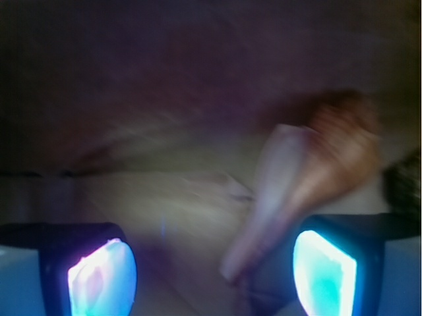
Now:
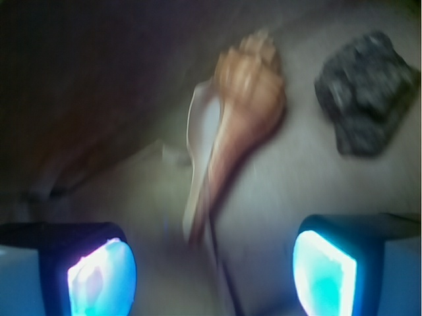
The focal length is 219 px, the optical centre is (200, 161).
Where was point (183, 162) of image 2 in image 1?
[236, 195]
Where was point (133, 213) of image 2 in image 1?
[159, 232]
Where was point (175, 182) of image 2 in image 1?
[220, 213]
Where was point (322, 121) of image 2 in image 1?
[383, 200]
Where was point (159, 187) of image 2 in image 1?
[200, 213]
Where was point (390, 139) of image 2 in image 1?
out of view
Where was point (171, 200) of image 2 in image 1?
[211, 231]
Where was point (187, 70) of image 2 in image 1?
[270, 102]
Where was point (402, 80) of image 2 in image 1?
out of view
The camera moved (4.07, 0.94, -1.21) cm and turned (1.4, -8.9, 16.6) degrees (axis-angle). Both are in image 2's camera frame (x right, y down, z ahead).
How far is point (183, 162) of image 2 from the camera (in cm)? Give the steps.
In image 1: (236, 195)
Lens distortion: small
With the camera's turn undone = (236, 195) rotated by (-1.4, 8.9, -16.6) degrees = (281, 185)
Parallax in x = 281 - 183 = 98 px
Pixels from centre = 281 - 200 = 81 px
Depth = (focal length × move right - pixels from centre × move ahead) / parallax = (219 × 4.07 - 81 × (-1.21)) / 98 = (891.33 - (-98.01)) / 98 = 989.34 / 98 = 10.1 cm
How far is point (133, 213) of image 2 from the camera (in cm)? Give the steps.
In image 1: (159, 232)
Lens distortion: small
With the camera's turn undone = (159, 232) rotated by (-1.4, 8.9, -16.6) degrees = (215, 241)
Parallax in x = 215 - 133 = 82 px
Pixels from centre = 215 - 200 = 15 px
Depth = (focal length × move right - pixels from centre × move ahead) / parallax = (219 × 4.07 - 15 × (-1.21)) / 82 = (891.33 - (-18.15)) / 82 = 909.48 / 82 = 11.1 cm
